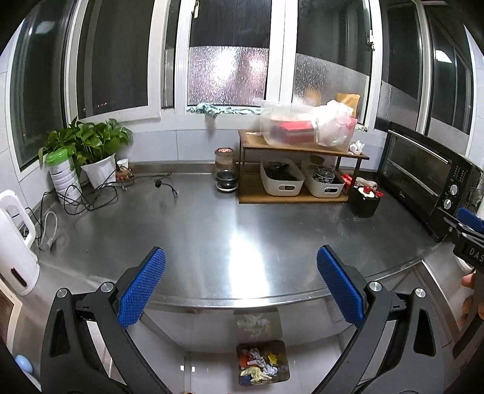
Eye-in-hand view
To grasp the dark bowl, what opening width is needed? 0.071 m
